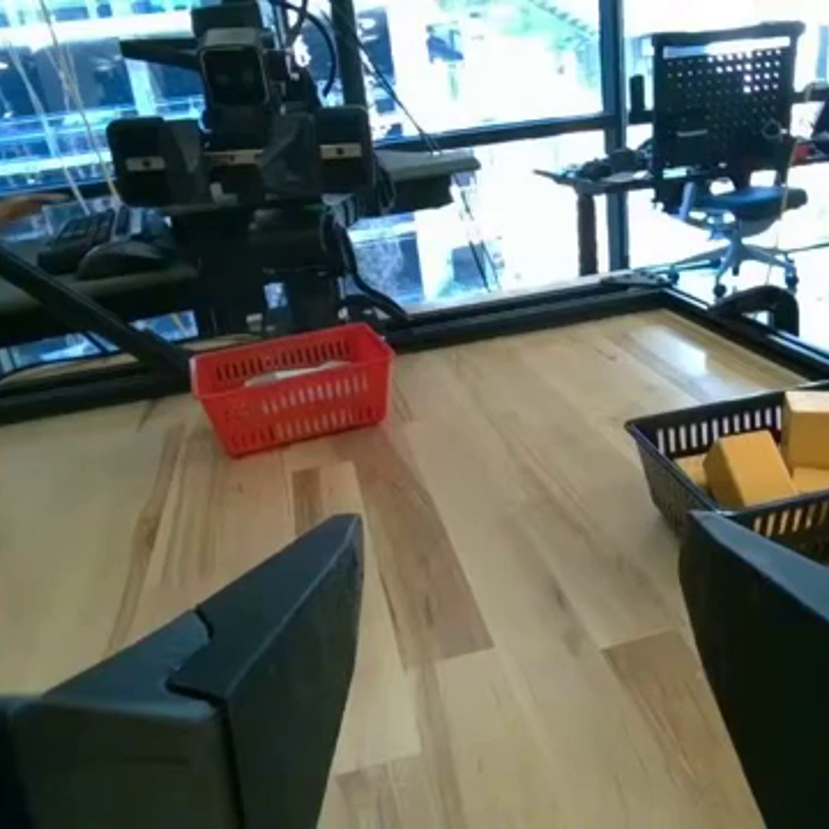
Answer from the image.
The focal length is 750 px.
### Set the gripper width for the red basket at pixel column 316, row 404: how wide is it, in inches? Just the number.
5.6

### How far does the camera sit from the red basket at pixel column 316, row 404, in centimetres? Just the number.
58.4

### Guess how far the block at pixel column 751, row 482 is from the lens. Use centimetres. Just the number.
37.7

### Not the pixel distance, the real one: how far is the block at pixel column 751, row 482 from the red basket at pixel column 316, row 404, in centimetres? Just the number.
33.5

